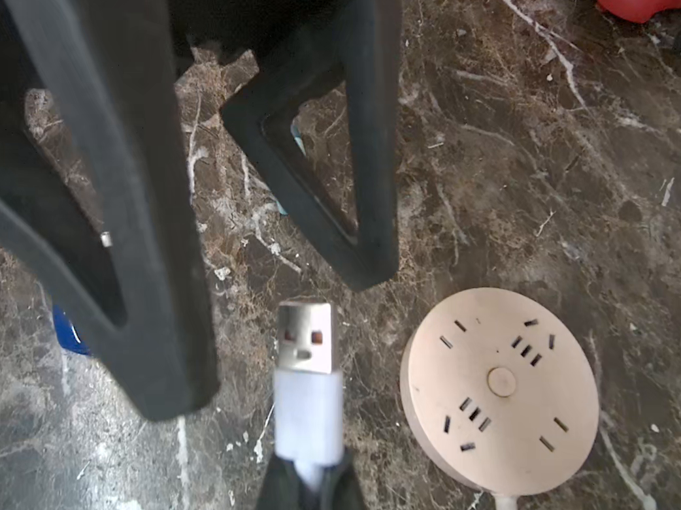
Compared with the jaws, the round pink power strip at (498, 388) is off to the right.
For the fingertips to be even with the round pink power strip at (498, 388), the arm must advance 11.3 cm.
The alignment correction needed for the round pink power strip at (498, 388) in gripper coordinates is 10.1 cm to the right and 9.3 cm down.
